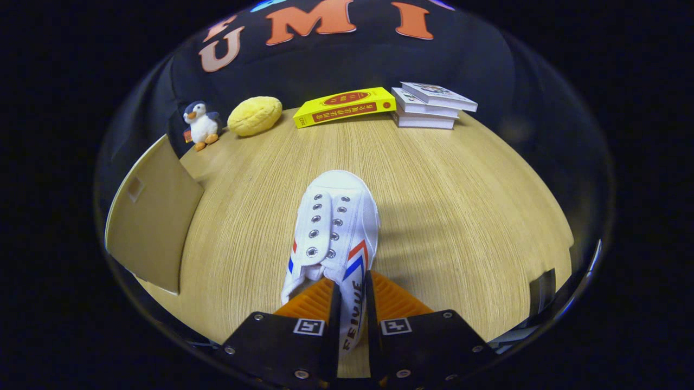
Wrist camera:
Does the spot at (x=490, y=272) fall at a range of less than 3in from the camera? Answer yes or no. no
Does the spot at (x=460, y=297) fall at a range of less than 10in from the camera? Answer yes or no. yes
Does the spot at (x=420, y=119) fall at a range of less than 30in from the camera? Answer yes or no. yes
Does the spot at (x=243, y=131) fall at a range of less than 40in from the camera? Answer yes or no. yes
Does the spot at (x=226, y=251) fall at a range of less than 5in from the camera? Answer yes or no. no
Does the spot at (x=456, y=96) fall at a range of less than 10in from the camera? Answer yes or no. no
